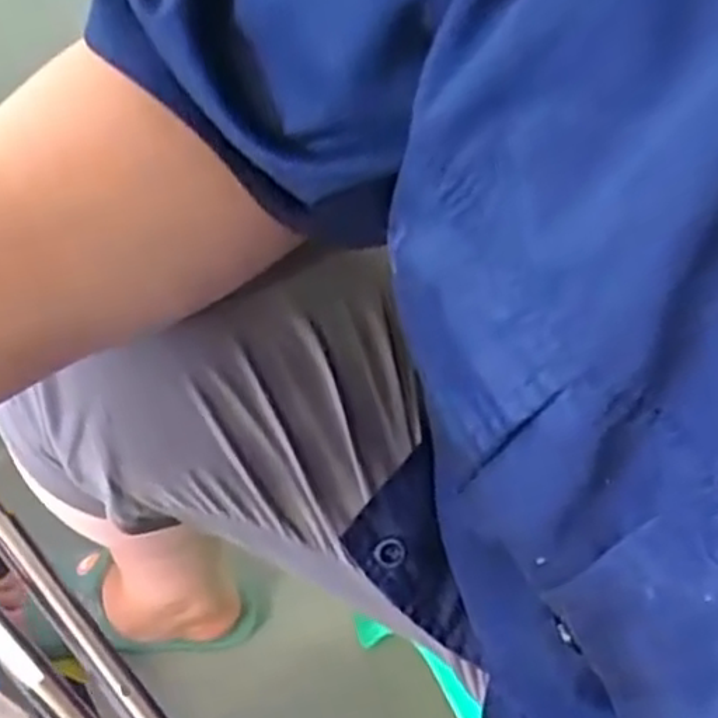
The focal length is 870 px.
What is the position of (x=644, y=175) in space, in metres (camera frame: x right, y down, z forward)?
(0.055, -0.034, 0.201)

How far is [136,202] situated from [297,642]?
0.509 m

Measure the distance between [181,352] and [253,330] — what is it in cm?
3.3

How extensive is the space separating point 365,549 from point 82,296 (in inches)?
7.68

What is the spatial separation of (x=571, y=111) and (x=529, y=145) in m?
0.011

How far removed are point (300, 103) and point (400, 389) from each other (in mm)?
169

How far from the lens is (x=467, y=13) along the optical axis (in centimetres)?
22.2

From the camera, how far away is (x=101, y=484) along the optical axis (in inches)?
14.82

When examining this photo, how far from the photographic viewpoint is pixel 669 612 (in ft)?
0.765

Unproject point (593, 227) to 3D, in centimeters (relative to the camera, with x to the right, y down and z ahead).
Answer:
(4.7, -2.5, 20.8)

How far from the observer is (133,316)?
0.301 metres

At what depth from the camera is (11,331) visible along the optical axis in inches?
10.25

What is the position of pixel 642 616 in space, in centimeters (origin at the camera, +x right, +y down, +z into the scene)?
(7.5, 7.1, 24.6)

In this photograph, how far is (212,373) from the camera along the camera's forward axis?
1.202 ft

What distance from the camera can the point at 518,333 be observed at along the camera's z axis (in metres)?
0.229

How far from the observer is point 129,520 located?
15.76 inches

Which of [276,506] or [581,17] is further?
[276,506]

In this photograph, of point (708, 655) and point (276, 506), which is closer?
point (708, 655)

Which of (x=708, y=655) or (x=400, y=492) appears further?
(x=400, y=492)

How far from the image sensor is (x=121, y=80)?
0.973 ft

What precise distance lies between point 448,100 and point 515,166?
2.4 centimetres
